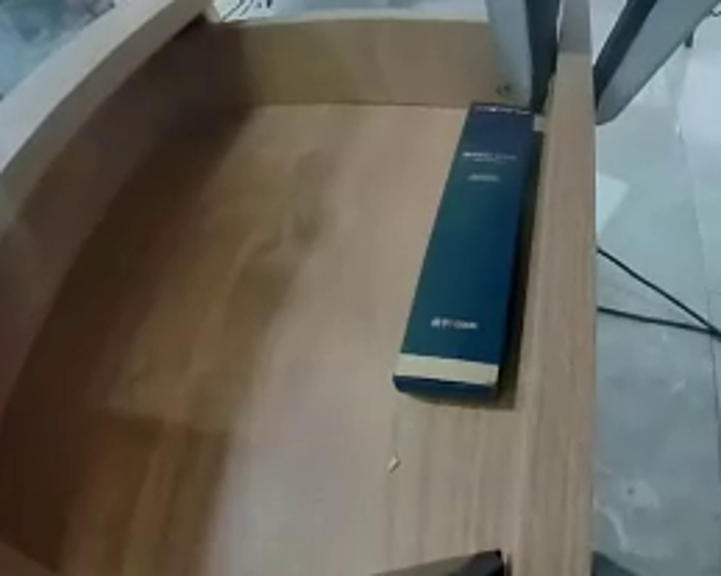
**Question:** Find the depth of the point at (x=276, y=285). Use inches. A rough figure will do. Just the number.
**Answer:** 9

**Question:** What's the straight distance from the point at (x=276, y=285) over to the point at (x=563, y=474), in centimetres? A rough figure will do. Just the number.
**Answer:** 17

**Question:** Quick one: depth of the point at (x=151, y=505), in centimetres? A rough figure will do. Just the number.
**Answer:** 19

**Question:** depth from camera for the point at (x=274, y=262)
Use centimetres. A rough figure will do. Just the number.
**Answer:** 24

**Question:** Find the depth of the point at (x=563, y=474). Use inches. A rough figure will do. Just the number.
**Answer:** 3

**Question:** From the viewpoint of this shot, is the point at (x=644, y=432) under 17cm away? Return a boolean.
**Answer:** False

